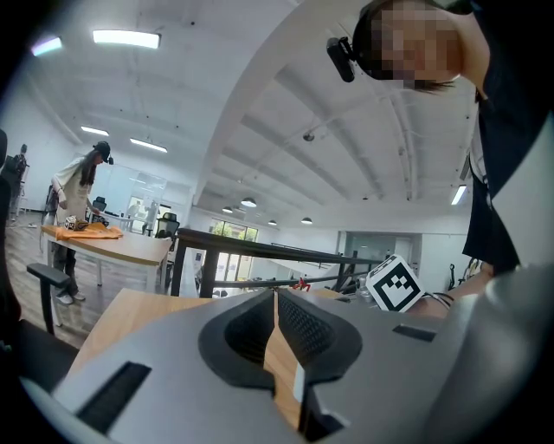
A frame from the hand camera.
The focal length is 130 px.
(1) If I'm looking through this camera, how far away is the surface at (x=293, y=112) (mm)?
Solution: 2414
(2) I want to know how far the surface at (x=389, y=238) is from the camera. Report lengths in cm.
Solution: 519.5
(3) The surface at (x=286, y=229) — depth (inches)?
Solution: 328.8
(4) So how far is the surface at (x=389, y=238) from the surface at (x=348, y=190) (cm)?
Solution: 317.1
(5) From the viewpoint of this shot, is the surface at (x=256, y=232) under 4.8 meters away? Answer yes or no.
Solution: No.
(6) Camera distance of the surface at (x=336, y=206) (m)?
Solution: 6.604
